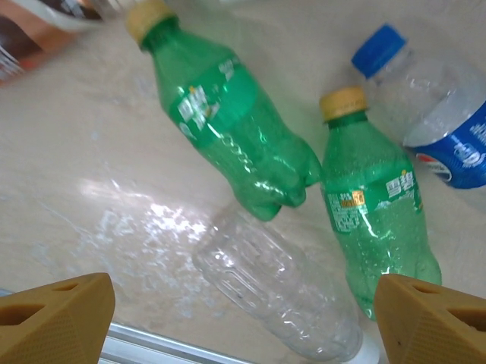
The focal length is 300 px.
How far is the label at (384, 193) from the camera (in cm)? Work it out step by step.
Physical size: about 5.8 cm
Edge pixels: (328, 210), (417, 184)
Apparent size = sqrt((417 - 328)^2 + (210 - 184)^2) = 93 px
Distance from the camera = focal length * physical size / apparent size = 300 * 5.8 / 93 = 18.7 cm
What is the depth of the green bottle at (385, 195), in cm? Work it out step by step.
Physical size: about 5.8 cm
Edge pixels: (328, 212), (417, 187)
Apparent size = sqrt((417 - 328)^2 + (212 - 187)^2) = 92 px
Distance from the camera = focal length * physical size / apparent size = 300 * 5.8 / 92 = 18.9 cm
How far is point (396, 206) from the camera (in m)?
0.184
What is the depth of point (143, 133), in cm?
24.4
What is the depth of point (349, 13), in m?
0.209
